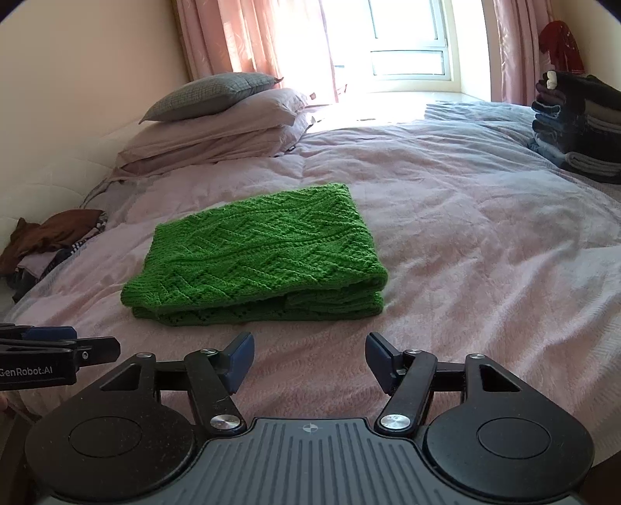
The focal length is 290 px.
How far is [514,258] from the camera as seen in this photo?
0.945 feet

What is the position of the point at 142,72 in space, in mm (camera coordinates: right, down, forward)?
(-1041, -1212, 1251)

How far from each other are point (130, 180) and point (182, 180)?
0.32 m

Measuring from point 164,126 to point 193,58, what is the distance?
49.97 inches

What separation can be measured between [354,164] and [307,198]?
0.989ft

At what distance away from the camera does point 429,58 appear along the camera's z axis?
205.1 centimetres

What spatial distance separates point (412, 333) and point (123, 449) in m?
0.23

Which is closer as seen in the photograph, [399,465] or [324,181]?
[399,465]

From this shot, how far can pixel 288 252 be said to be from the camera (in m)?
0.28

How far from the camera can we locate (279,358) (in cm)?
22.7

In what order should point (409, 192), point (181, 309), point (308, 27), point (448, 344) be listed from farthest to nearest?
point (308, 27) > point (409, 192) > point (181, 309) > point (448, 344)

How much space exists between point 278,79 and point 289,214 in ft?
3.33

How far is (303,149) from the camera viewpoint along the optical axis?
0.80 meters

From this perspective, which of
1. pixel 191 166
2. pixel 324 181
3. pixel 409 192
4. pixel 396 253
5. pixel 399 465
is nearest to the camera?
pixel 399 465

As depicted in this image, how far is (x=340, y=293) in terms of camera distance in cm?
25.3

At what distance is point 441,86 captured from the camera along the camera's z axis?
2.17 meters

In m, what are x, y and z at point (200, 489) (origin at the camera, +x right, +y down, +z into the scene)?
(-0.019, 0.038, 0.036)

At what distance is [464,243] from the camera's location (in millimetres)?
313

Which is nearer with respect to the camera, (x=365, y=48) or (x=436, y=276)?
(x=436, y=276)

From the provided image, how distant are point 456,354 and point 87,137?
1.43m

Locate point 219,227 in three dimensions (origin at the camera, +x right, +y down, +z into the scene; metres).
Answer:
(-0.112, -0.051, 0.339)

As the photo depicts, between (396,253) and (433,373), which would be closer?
(433,373)

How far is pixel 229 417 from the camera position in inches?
2.32
